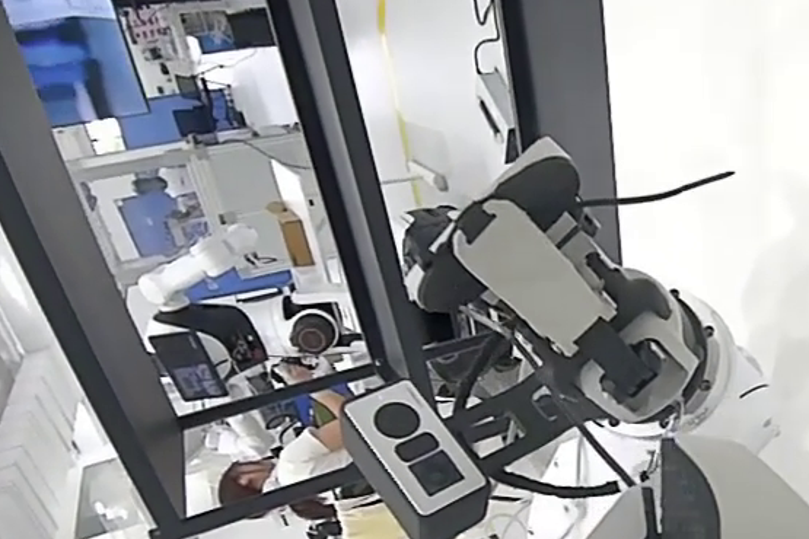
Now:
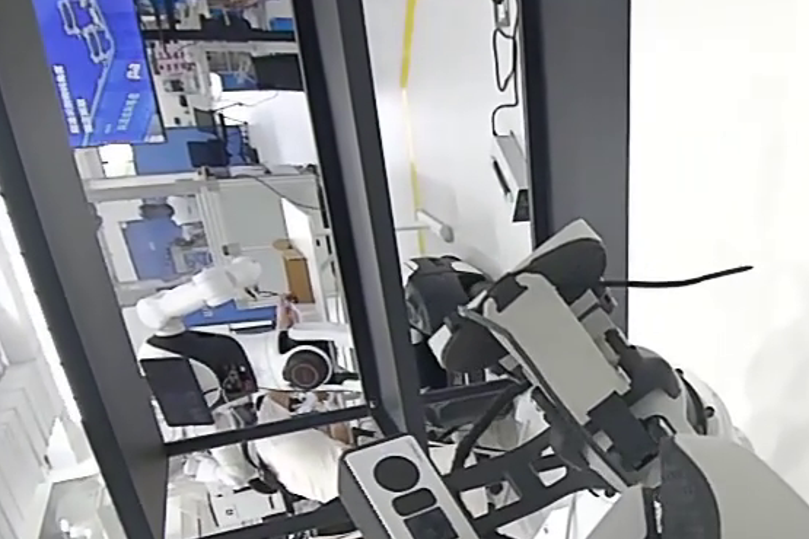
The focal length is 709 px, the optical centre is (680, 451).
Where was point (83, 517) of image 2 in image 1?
[117, 498]
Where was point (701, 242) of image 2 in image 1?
[688, 152]
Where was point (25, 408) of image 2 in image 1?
[47, 396]
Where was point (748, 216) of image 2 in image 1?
[732, 132]
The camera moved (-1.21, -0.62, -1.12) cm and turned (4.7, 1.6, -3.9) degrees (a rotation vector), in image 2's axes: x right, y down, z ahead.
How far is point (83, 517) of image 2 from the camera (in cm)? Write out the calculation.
Same point in image 1: (117, 498)
Lens distortion: too large to triangulate
Depth ≈ 437.1 cm
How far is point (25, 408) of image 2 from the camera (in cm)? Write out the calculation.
Same point in image 1: (47, 396)
Lens distortion: too large to triangulate
Depth ≈ 449.5 cm
